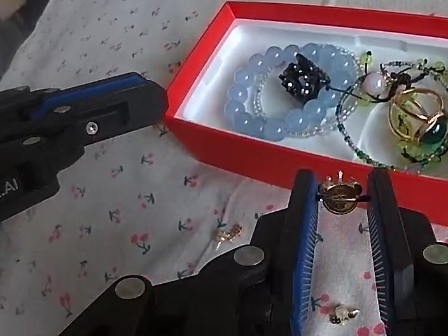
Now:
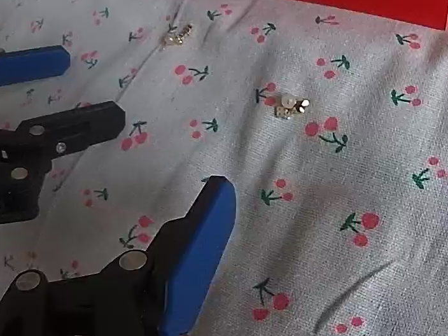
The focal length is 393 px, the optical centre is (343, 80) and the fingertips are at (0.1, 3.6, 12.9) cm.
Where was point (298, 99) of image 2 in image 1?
[350, 309]
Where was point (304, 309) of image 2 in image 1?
out of view
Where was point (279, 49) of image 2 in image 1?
[329, 263]
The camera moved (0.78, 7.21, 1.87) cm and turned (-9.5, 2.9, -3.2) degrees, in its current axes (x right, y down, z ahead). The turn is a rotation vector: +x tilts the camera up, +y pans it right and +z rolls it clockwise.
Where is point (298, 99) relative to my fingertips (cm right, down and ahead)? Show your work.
In image 1: (350, 309)
Lens distortion: too large to triangulate
Depth by eye ~ 16.3 cm
Right of the camera = (x - centre x) * depth / focal length = (298 - 343) * 16.3 / 393 = -1.9 cm
Down from the camera = (y - centre y) * depth / focal length = (99 - 80) * 16.3 / 393 = 0.8 cm
Offset = (right, down, depth) - fingertips = (-1.9, 0.8, 16.3) - (0.1, 3.6, 12.9) = (-2.0, -2.8, 3.4) cm
If I closed now, would that point be between the fingertips? no
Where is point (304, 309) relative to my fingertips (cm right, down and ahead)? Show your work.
In image 1: out of view, so can't triangulate
Depth by eye ~ 11.4 cm
Right of the camera ~ -1.3 cm
Down from the camera ~ 7.6 cm
Offset = (right, down, depth) - fingertips = (-1.3, 7.6, 11.4) - (0.1, 3.6, 12.9) = (-1.4, 4.0, -1.5) cm
If I closed now, would that point be between the fingertips? no
